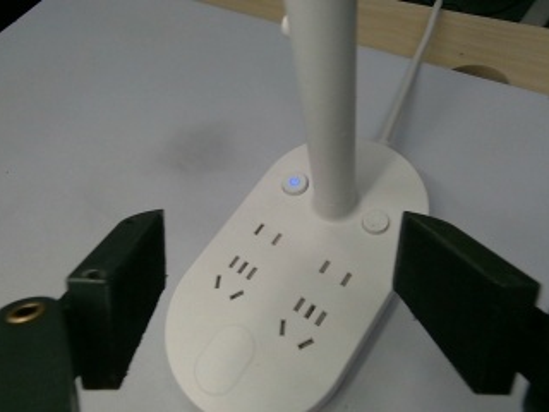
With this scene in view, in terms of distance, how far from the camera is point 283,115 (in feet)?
0.975

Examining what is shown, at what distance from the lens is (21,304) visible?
63 millimetres

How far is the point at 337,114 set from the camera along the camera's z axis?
0.474 feet

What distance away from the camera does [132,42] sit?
1.297 ft

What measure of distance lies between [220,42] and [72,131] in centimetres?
16.7

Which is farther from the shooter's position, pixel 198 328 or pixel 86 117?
pixel 86 117

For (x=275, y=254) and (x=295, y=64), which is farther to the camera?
(x=275, y=254)

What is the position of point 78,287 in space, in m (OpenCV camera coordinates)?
(-0.036, 0.015, 0.065)

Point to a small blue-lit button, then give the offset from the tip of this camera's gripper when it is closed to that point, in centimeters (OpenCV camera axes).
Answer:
(294, 182), offset (1.2, -2.0, 11.3)

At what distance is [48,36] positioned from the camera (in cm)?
44.2

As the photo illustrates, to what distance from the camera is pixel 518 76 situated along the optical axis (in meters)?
0.284

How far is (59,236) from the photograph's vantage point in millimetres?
278

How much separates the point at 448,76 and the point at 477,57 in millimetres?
42

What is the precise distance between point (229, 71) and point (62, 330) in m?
0.315

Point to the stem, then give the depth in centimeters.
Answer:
(326, 103), 13.9 centimeters

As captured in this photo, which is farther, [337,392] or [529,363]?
[337,392]

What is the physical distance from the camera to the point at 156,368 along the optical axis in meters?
0.215

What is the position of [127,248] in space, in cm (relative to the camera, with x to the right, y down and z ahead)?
(-3.1, 0.9, 7.7)

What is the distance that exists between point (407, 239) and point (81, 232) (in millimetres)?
255
